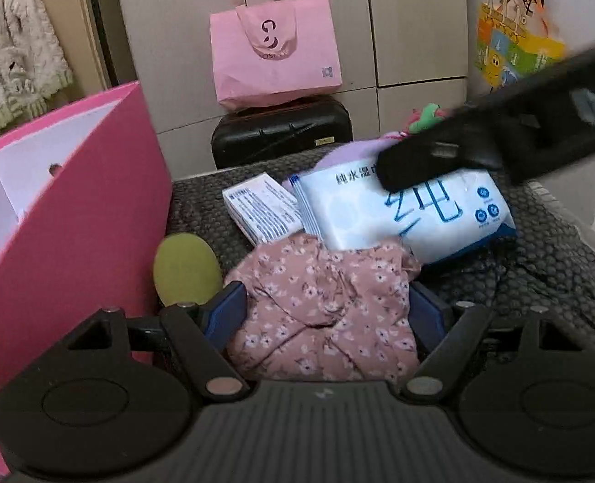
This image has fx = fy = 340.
Pixel (x=207, y=61) and the single pink box seen at (x=71, y=218): which one is nearer to the camera? Reply in plain English.
=> The single pink box seen at (x=71, y=218) is in front.
hey which is further back, pixel (x=354, y=167) or pixel (x=273, y=110)
Reply in plain English.
=> My answer is pixel (x=273, y=110).
What is the distance between the camera and pixel (x=555, y=355)? Reply in plain English.
=> 59mm or so.
What's the z-distance of pixel (x=147, y=106) from the camera? Reply in plain English.
=> 888mm from the camera.
